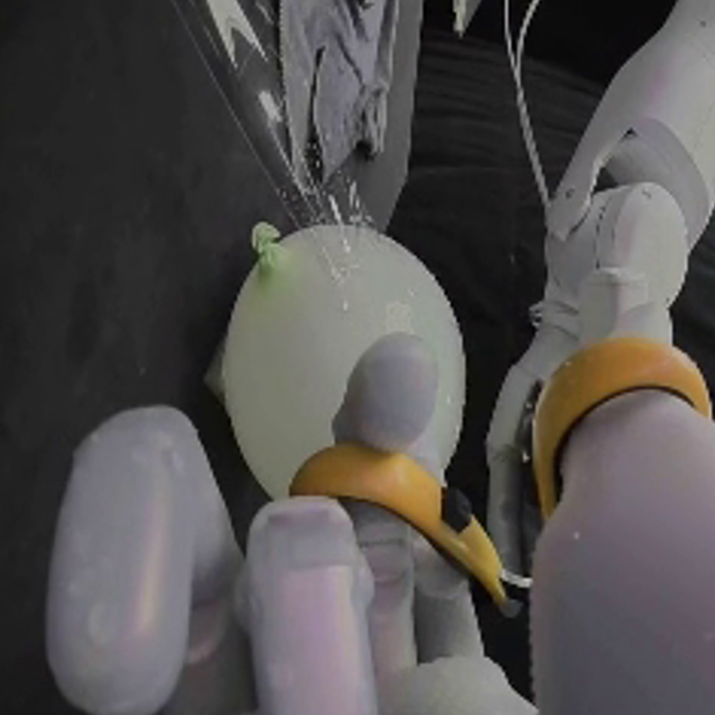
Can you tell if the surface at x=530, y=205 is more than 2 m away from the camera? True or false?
False
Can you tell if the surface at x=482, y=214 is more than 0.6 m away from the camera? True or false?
True
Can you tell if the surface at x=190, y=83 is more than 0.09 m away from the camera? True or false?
True
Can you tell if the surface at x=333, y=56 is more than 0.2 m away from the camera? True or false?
True
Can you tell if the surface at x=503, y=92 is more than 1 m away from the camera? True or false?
True
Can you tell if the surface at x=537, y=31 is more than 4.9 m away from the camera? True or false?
False
